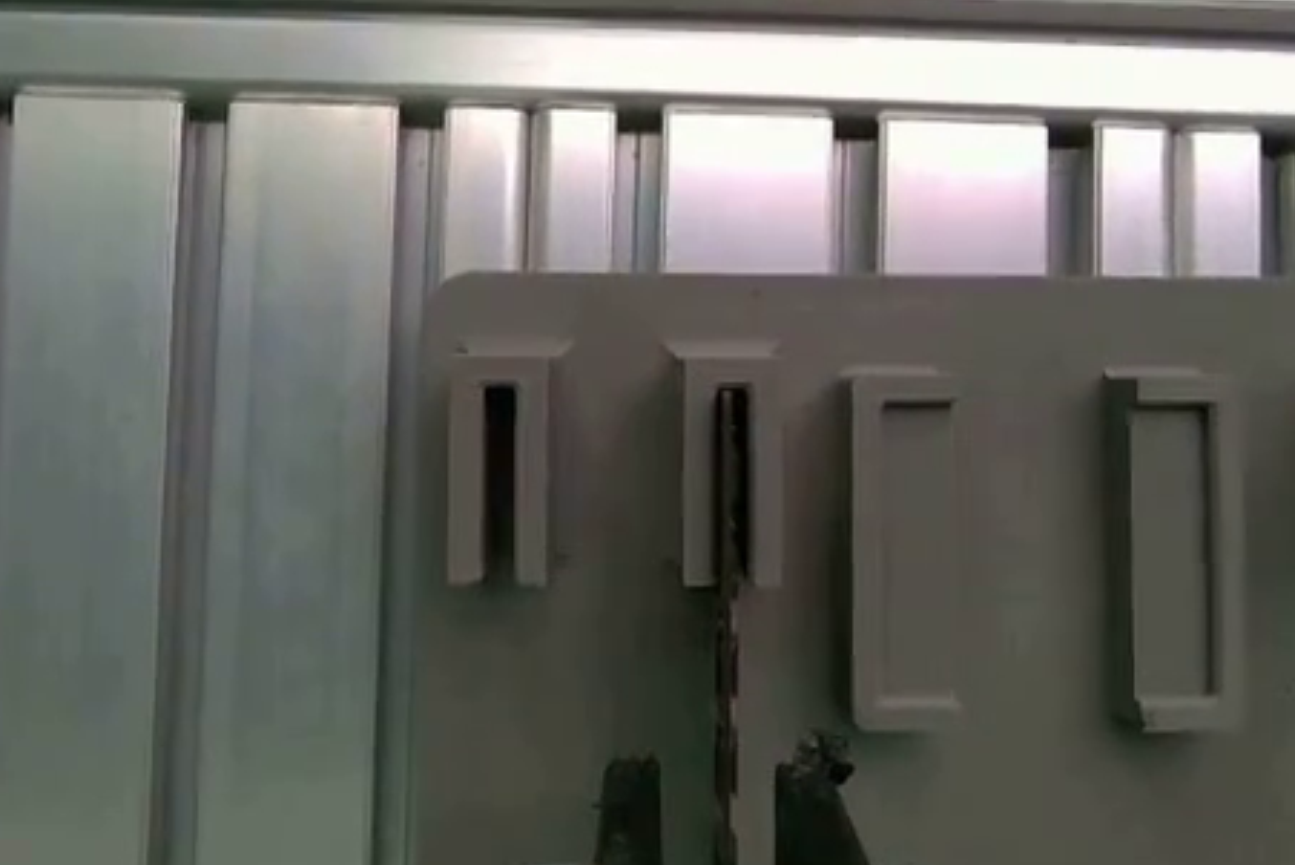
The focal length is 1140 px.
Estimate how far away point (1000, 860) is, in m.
0.19
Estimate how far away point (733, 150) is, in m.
0.21
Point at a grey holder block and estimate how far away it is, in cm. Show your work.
Location: (1175, 418)
Endpoints: (1174, 372), (1174, 731)
Apparent size = 731 - 372 = 359 px
Real size ~ 5.9 cm
Depth = focal length * real size / apparent size = 1140 * 5.9 / 359 = 18.7 cm
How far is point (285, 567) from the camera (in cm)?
20.1
